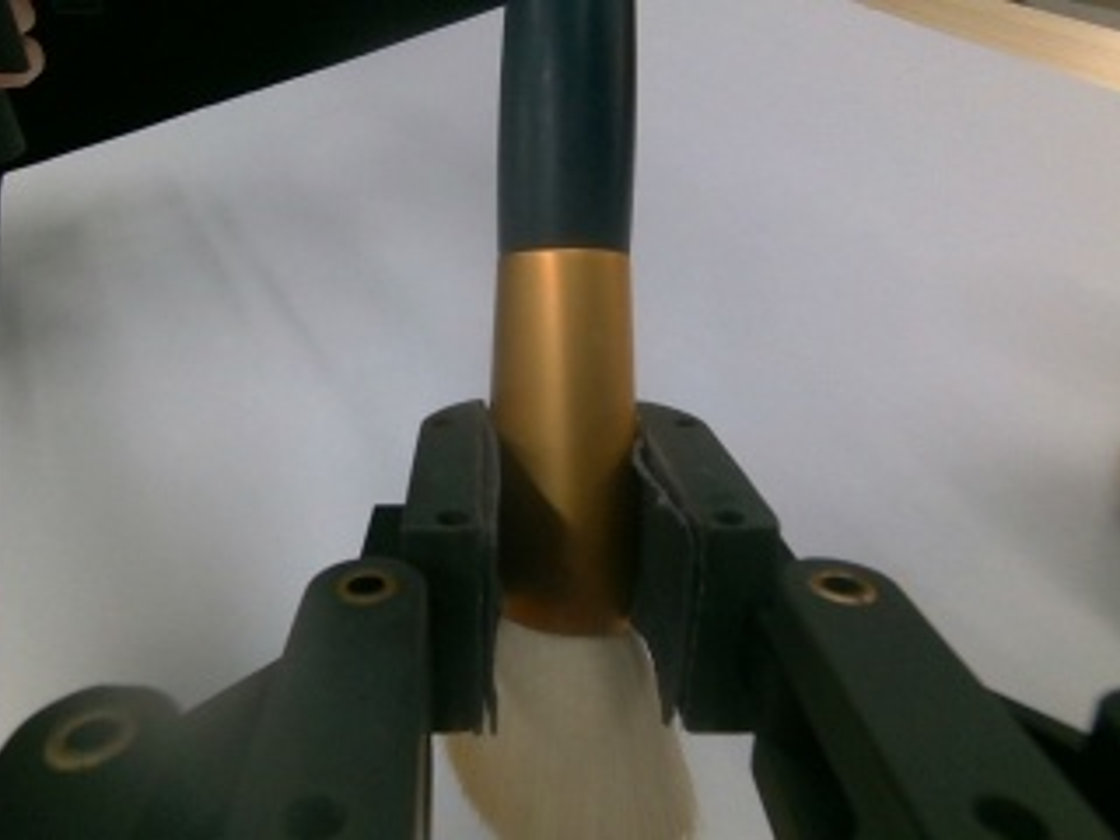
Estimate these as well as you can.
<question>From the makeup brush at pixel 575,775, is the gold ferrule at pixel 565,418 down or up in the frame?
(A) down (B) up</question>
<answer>B</answer>
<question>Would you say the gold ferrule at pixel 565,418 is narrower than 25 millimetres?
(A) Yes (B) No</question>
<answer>A</answer>
